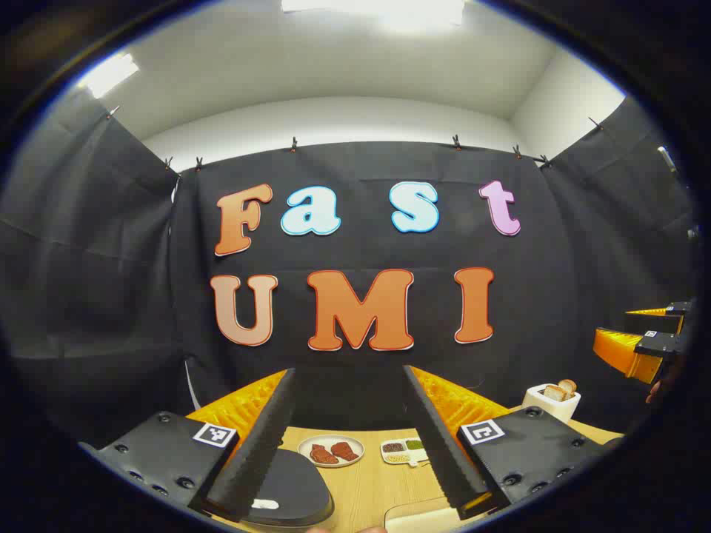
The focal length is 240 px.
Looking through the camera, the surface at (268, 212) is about 913 mm away.
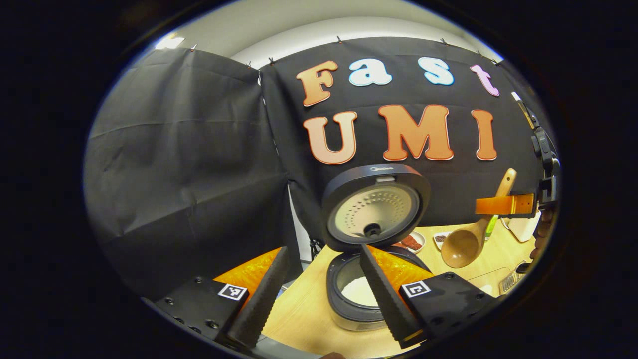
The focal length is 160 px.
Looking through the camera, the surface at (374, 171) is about 248 mm away.
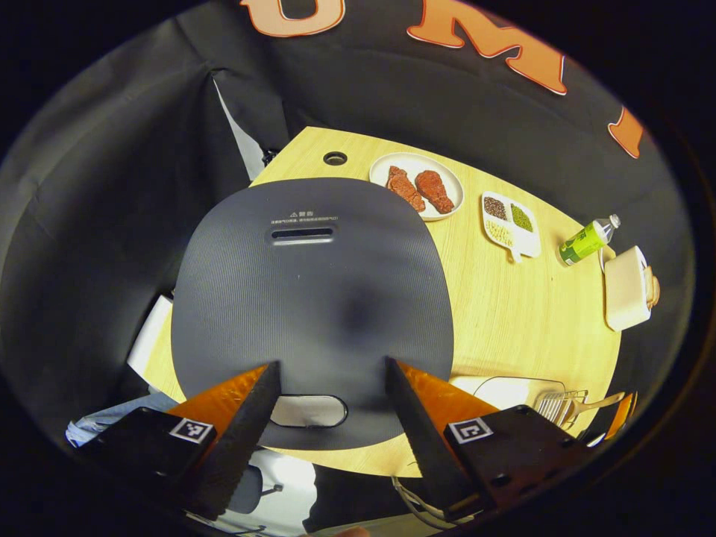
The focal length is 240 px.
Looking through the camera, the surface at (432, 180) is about 484 mm away.
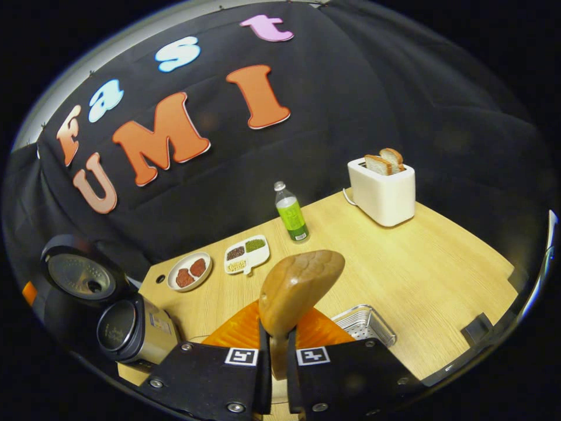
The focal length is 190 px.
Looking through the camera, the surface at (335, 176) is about 765 mm away.
